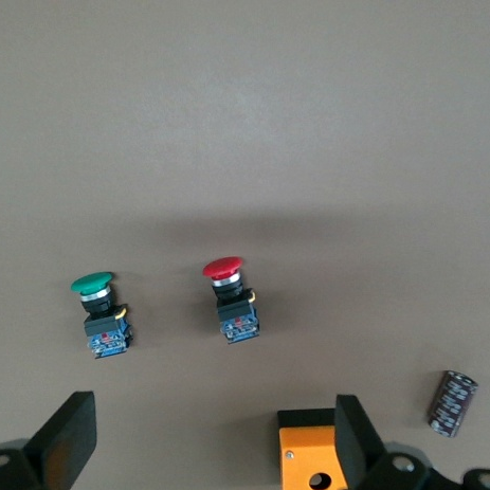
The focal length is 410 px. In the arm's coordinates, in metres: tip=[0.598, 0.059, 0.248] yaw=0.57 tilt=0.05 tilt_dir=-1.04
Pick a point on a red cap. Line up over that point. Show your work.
Red cap: at (223, 267)
Where the gripper would land: (232, 279)
Gap right in the picture ≈ -0.007 m
Gap up in the picture ≈ 0.011 m
Picture right, in the arm's axes = (cos(yaw), sin(yaw)) = (cos(0.57), sin(0.57)) = (0.842, 0.540)
Picture up, in the arm's axes = (-sin(yaw), cos(yaw)) = (-0.540, 0.842)
Move = gap right × picture right + gap up × picture up = -0.007 × (0.842, 0.540) + 0.011 × (-0.540, 0.842) = (-0.012, 0.005) m
Target = tip + move = (0.598, 0.059) + (-0.012, 0.005) = (0.586, 0.064) m
Distance to move = √((-0.012)² + 0.005²) = 0.013 m
Lined up before the move (within 0.02 m)? 0.013 < 0.02, so yes
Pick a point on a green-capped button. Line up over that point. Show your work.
Green-capped button: at (93, 283)
Where the gripper would land: (232, 279)
Gap right in the picture ≈ -0.129 m
Gap up in the picture ≈ -0.001 m
Picture right, in the arm's axes = (cos(yaw), sin(yaw)) = (cos(0.57), sin(0.57)) = (0.842, 0.540)
Picture up, in the arm's axes = (-sin(yaw), cos(yaw)) = (-0.540, 0.842)
Move = gap right × picture right + gap up × picture up = -0.129 × (0.842, 0.540) + (-0.001) × (-0.540, 0.842) = (-0.108, -0.071) m
Target = tip + move = (0.598, 0.059) + (-0.108, -0.071) = (0.490, -0.012) m
Distance to move = √((-0.108)² + (-0.071)²) = 0.129 m
Lined up before the move (within 0.02 m)? 0.129 ≥ 0.02, so no
